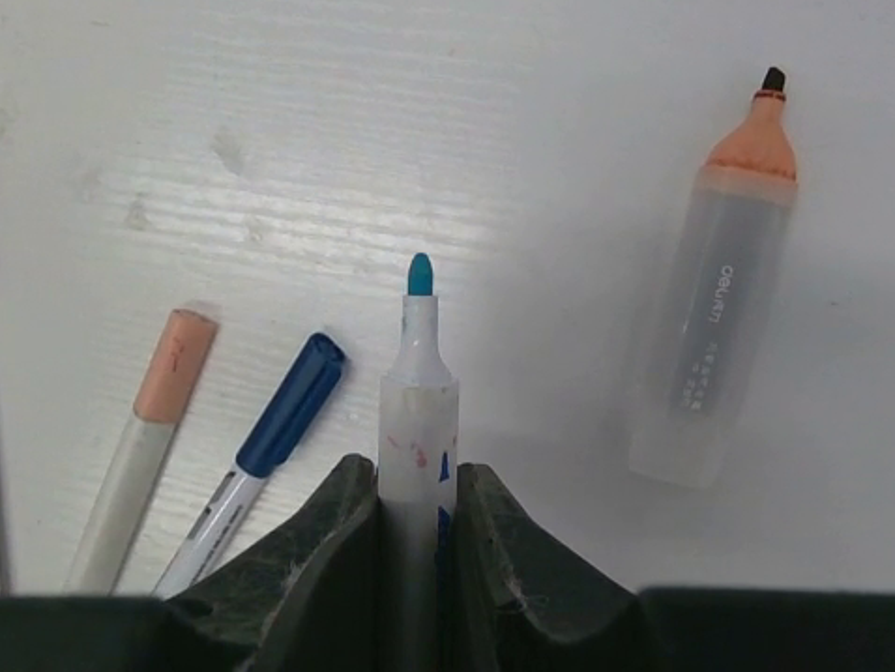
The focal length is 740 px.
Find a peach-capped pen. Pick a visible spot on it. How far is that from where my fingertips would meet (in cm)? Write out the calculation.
Where the fingertips would meet: at (417, 474), depth ≈ 14.9 cm
Peach-capped pen: at (175, 369), depth ≈ 20.1 cm
Ahead = object depth − fingertip depth = 20.1 − 14.9 = 5.2 cm
Right of the fingertips ≈ -6.7 cm
Down from the fingertips ≈ -2.2 cm
Distance = √(ahead² + right² + down²) = √(5.2² + (-6.7)² + (-2.2)²) = 8.8 cm
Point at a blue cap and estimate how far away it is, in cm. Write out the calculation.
Pixel: (315, 369)
Opposite edges: (253, 474), (334, 341)
Span in the image = √((334 − 253)² + (474 − 341)²) = 156 px
Physical span ≈ 4.3 cm
Distance = focal length × physical span ÷ span in the image = 740 × 4.3 ÷ 156 = 20.4 cm
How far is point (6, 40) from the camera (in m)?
0.201
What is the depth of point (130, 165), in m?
0.203
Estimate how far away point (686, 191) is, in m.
0.188
